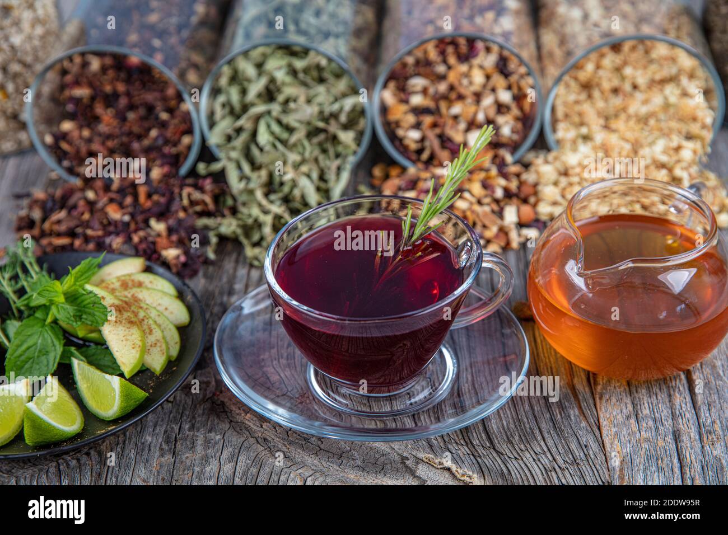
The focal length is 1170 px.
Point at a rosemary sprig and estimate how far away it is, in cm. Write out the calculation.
Pixel: (444, 190)
Opposite edges: (401, 248), (491, 126)
Size in pixels = √((491 − 401)² + (248 − 126)²) = 152 px
Real size ≈ 6.8 cm
Depth = focal length × real size ÷ size in pixels = 1170 × 6.8 ÷ 152 = 52.3 cm
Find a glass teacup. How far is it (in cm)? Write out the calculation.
Pixel: (382, 334)
Opposite edges: (277, 317), (511, 282)
Size in pixels = √((511 − 277)² + (317 − 282)²) = 237 px
Real size ≈ 10.5 cm
Depth = focal length × real size ÷ size in pixels = 1170 × 10.5 ÷ 237 = 51.8 cm
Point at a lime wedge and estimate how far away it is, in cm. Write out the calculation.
Pixel: (105, 392)
Opposite edges: (70, 367), (134, 408)
Size in pixels = √((134 − 70)² + (408 − 367)²) = 76 px
Real size ≈ 3.4 cm
Depth = focal length × real size ÷ size in pixels = 1170 × 3.4 ÷ 76 = 52.3 cm
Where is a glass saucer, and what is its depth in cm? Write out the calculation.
Pixel: (327, 404)
Opposite edges: (218, 369), (517, 384)
Size in pixels = √((517 − 218)² + (384 − 369)²) = 299 px
Real size ≈ 14.0 cm
Depth = focal length × real size ÷ size in pixels = 1170 × 14.0 ÷ 299 = 54.8 cm
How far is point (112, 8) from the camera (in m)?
0.759
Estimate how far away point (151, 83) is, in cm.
76.4
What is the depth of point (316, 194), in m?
0.697
